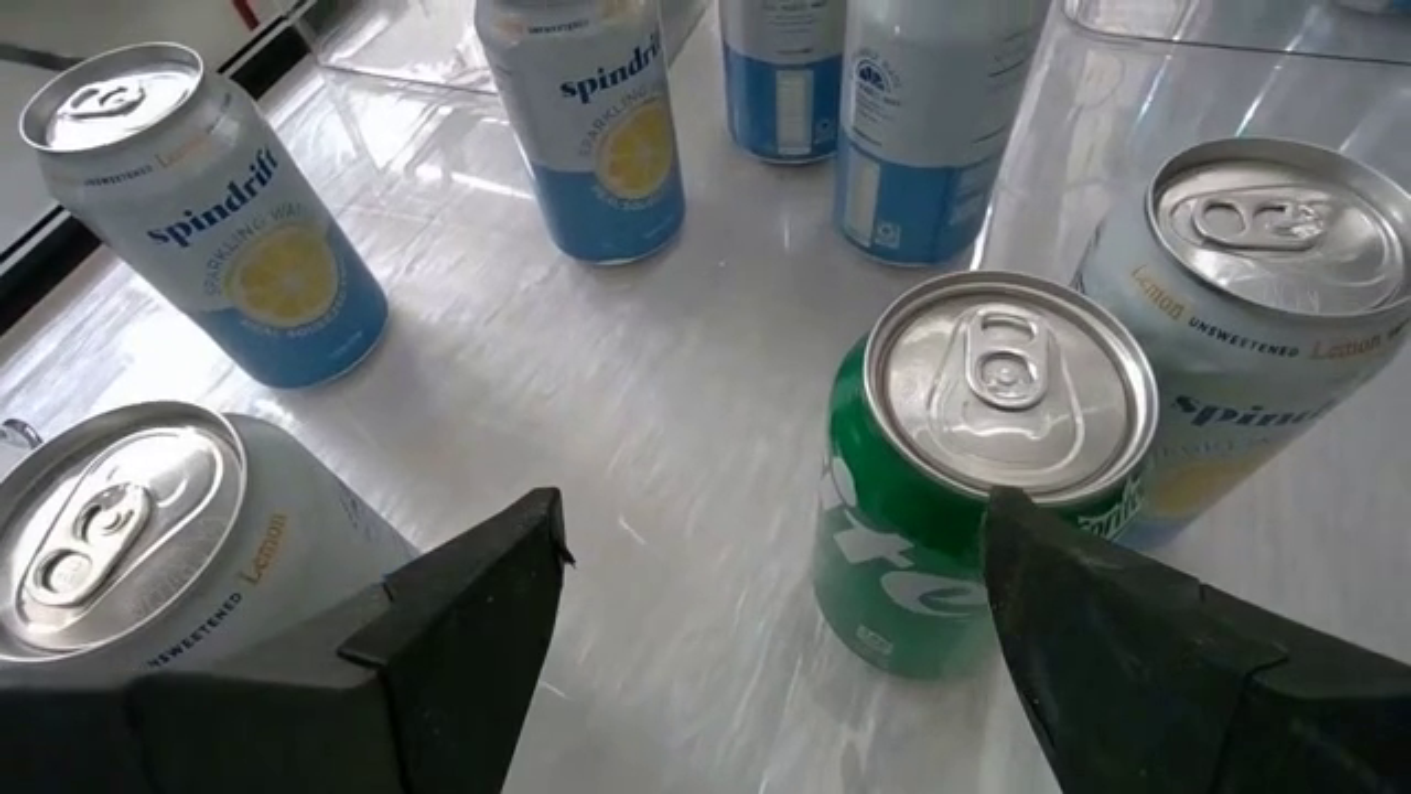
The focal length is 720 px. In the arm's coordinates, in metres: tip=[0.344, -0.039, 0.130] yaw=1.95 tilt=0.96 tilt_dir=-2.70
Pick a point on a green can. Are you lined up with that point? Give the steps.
Green can: pixel (968, 497)
Where the gripper would land if it went straight down: (783, 721)
Error right in the image: about 0.035 m
Error up in the image: about 0.013 m
Image right, in the arm's axes = (cos(yaw), sin(yaw)) = (cos(1.95), sin(1.95)) = (-0.370, 0.929)
Image up, in the arm's axes = (-sin(yaw), cos(yaw)) = (-0.929, -0.370)
Move = error right * image right + error up * image up = 0.035 * (-0.370, 0.929) + 0.013 * (-0.929, -0.370) = (-0.025, 0.028) m
Goal = tip + move = (0.344, -0.039) + (-0.025, 0.028) = (0.319, -0.011) m
Distance to move = sqrt((-0.025)^2 + 0.028^2) = 0.038 m
Lined up (within 0.02 m)? 0.038 >= 0.02, so no
